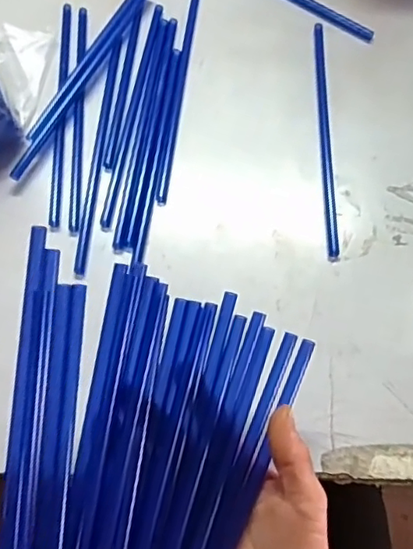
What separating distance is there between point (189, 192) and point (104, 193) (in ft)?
0.234

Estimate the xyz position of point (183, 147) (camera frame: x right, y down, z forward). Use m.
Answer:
(-0.020, -0.112, 0.509)

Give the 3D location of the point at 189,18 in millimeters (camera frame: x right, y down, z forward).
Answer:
(-16, -252, 564)

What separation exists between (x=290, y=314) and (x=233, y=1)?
335 millimetres

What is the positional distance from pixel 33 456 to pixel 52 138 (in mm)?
288

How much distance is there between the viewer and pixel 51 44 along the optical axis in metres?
0.546

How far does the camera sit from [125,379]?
1.063 ft

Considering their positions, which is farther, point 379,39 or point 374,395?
point 379,39

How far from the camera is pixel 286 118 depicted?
52.1 cm

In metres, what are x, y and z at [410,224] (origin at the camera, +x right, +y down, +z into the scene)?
(0.166, -0.041, 0.469)

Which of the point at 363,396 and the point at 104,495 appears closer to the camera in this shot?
the point at 104,495

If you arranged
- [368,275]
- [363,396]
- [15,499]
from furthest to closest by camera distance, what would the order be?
[368,275] → [363,396] → [15,499]

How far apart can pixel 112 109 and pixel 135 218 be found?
0.382 feet

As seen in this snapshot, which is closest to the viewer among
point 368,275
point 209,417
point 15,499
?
point 15,499

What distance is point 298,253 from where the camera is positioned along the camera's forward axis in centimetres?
45.9

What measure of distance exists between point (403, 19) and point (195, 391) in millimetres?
441

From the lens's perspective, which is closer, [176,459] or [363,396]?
[176,459]

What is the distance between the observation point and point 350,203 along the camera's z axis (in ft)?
1.563

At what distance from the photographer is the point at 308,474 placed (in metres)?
0.317

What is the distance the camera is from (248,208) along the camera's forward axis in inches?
18.97

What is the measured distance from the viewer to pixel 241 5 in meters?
0.573

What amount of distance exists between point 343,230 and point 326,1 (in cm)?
26.5

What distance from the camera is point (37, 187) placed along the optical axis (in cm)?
48.6
